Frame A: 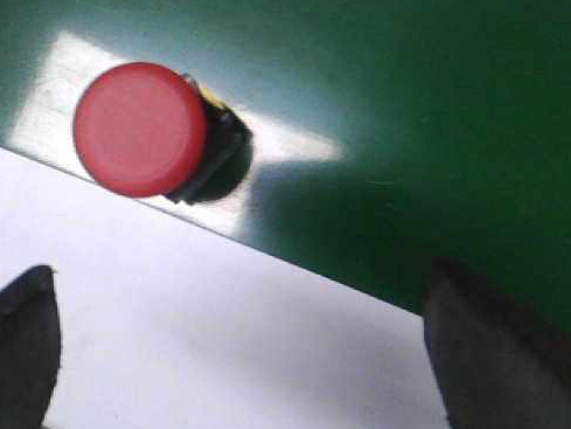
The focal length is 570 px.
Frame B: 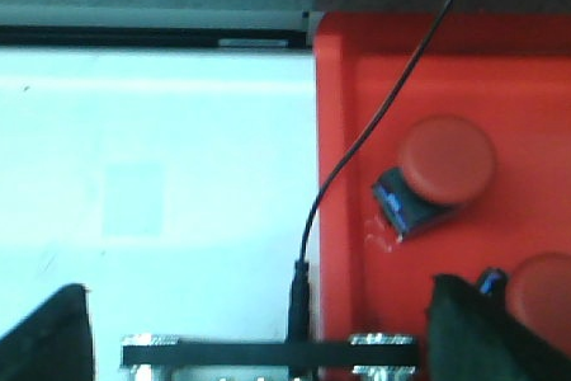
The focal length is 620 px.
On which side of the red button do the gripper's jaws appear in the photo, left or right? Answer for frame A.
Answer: right
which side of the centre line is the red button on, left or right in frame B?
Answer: right
